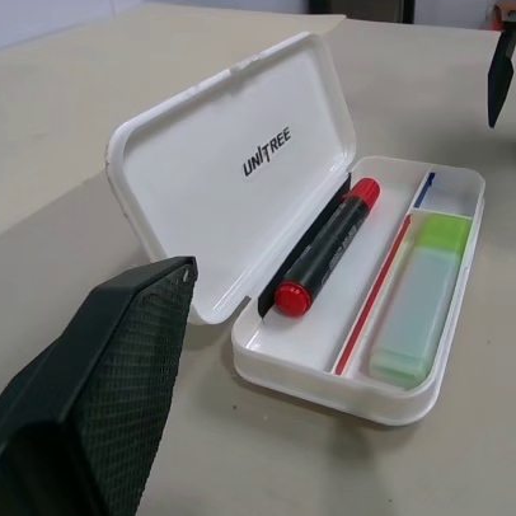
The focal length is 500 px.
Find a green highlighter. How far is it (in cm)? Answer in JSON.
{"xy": [407, 338], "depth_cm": 20.3}
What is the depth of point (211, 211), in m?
0.204
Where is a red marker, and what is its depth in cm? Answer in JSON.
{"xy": [312, 270], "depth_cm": 22.9}
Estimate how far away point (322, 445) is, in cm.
17.9
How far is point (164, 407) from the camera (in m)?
0.084
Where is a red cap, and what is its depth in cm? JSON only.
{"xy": [291, 298], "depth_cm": 21.9}
